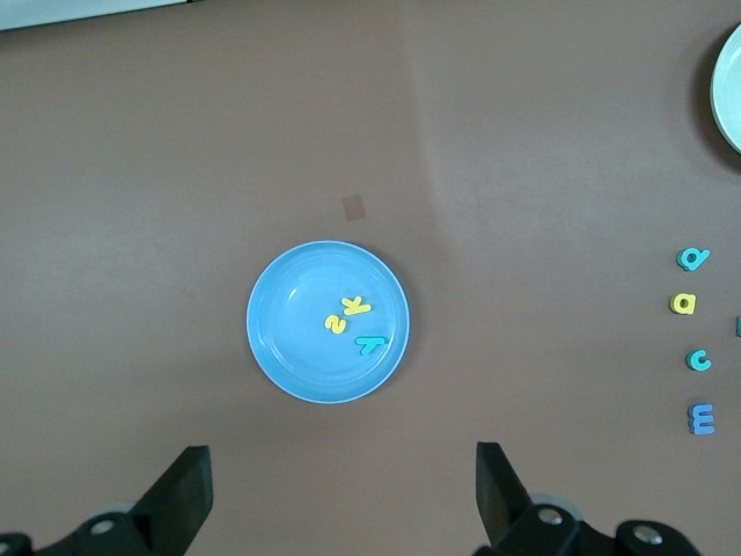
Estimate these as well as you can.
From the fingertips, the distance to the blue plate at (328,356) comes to 40.2 cm.
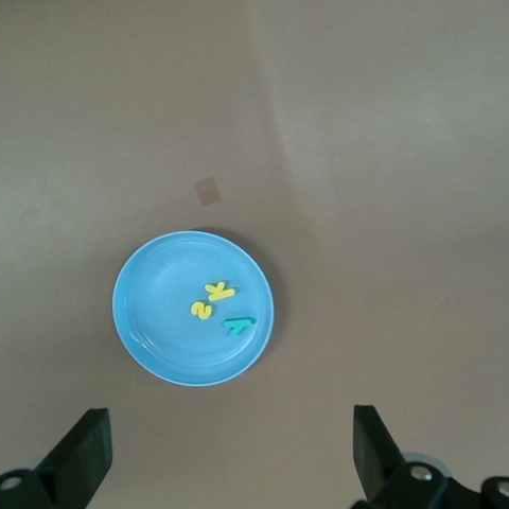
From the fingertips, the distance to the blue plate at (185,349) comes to 38.0 cm.
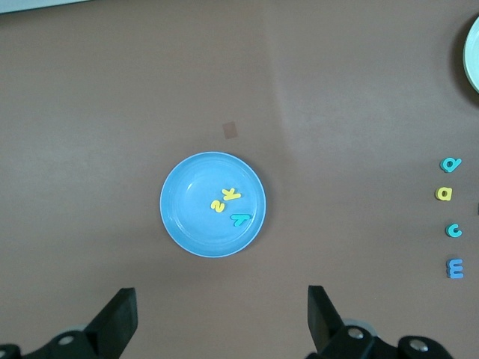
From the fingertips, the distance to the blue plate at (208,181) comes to 40.0 cm.
